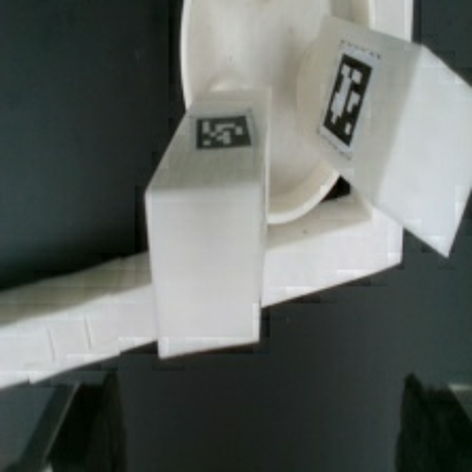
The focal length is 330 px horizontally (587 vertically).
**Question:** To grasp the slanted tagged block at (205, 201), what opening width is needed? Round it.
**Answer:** About 0.04m across.

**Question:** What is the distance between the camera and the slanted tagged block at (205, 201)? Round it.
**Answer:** 0.10m, roughly.

